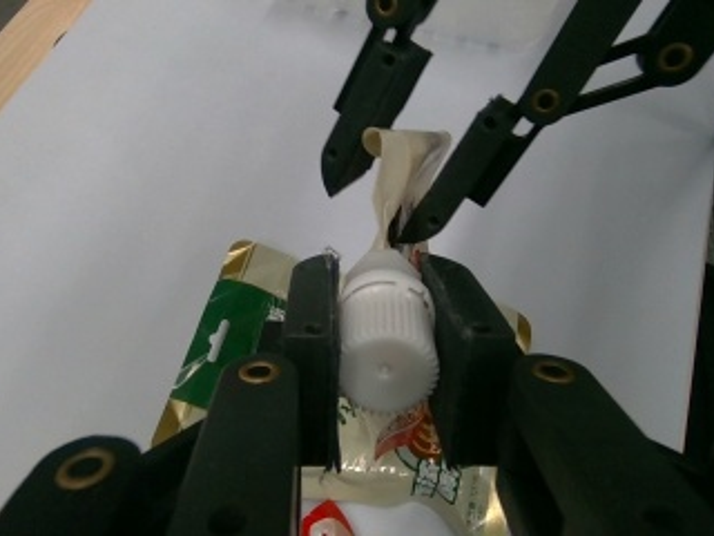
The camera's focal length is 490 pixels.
Which is closer: point <228, 441>, point <112, 186>?
Looking at point <228, 441> and point <112, 186>, the camera sits closer to point <228, 441>.
Which is closer: point <52, 441>, point <175, 231>?
Looking at point <52, 441> and point <175, 231>, the camera sits closer to point <52, 441>.
Which is closer: point <500, 391>, point <101, 266>?
Looking at point <500, 391> and point <101, 266>, the camera sits closer to point <500, 391>.
What's the range from the camera to point <47, 329>?
The z-distance from the camera to point <47, 329> is 0.285 m.
Distance between point <112, 186> and point <228, 441> please
The estimated distance from point <228, 441> to point <112, 186> is 0.317 m.
